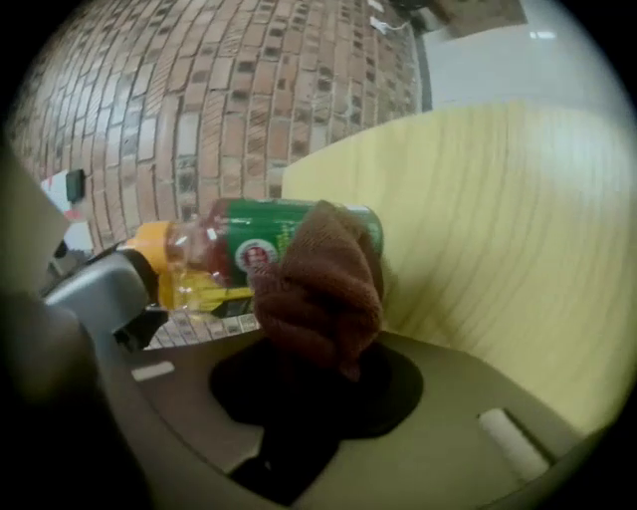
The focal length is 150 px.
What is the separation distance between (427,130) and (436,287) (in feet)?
0.290

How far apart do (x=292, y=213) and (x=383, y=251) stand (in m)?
0.074

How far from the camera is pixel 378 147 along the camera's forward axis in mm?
96

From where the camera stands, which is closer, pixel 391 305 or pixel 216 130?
pixel 391 305

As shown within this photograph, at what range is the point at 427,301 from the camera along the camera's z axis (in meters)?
0.074

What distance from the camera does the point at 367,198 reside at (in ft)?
0.377

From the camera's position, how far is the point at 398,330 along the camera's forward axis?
9.2 cm

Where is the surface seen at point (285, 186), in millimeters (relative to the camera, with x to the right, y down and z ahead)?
(-88, -167, 375)

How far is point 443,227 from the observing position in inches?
2.55

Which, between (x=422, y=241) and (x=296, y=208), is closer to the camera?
(x=422, y=241)

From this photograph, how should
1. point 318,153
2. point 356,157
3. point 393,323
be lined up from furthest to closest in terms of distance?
point 318,153 > point 356,157 > point 393,323

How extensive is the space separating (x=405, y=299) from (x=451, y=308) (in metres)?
0.030

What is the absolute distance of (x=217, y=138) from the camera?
0.954ft

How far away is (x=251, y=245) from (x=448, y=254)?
119 mm

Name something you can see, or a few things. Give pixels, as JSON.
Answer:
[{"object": "brick wall", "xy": [199, 91]}, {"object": "bunched brown cloth", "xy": [318, 284]}]

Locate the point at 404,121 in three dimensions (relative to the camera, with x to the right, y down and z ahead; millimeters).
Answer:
(55, -83, 71)

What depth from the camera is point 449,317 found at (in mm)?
61

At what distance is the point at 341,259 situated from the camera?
85 mm
